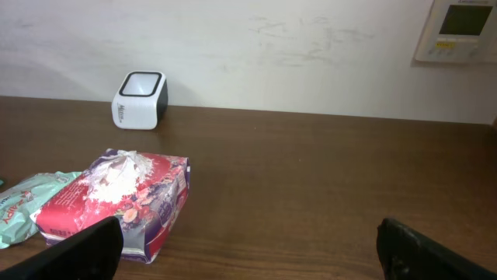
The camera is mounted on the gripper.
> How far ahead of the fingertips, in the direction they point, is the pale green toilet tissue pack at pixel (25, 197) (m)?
Along the gripper's pointing direction, the pale green toilet tissue pack at pixel (25, 197) lies ahead of the fingertips by 0.161 metres.
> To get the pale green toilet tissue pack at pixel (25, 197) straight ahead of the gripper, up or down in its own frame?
In the end effector's frame, pointing straight at the pale green toilet tissue pack at pixel (25, 197) requires the gripper to move down.
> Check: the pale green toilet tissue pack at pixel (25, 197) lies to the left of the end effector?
Yes
